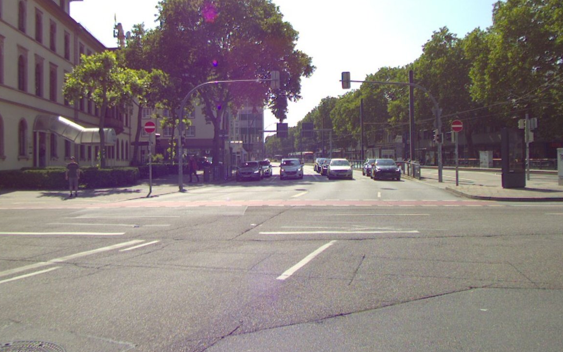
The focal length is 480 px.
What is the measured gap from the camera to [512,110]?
64829mm

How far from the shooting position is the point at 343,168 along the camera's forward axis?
3483 centimetres

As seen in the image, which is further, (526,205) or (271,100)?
(271,100)

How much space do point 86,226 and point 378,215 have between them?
23.4ft

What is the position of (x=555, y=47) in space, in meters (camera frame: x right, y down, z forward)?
(25.04, -11.48, 47.71)

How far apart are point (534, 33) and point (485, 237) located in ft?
151

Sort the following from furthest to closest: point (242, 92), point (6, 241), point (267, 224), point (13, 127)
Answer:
point (242, 92)
point (13, 127)
point (267, 224)
point (6, 241)

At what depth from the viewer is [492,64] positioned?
5690 centimetres

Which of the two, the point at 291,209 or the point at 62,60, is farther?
the point at 62,60

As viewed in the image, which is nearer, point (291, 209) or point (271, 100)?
point (291, 209)

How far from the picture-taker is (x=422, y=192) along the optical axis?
21877 mm

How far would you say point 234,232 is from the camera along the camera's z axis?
980cm

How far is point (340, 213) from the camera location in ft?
43.2

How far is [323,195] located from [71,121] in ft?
92.1

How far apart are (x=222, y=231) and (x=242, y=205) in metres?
5.82

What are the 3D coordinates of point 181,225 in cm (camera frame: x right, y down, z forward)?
(-230, 110, 1085)

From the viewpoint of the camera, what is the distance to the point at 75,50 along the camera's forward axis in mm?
39870

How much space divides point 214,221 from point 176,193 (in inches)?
484

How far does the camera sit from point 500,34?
5671cm

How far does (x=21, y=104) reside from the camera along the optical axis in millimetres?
29159

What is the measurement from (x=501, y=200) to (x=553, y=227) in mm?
8383

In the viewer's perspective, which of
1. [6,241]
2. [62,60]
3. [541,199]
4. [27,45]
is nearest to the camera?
[6,241]

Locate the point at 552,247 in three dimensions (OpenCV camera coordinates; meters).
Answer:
(4.13, 1.05, 8.11)
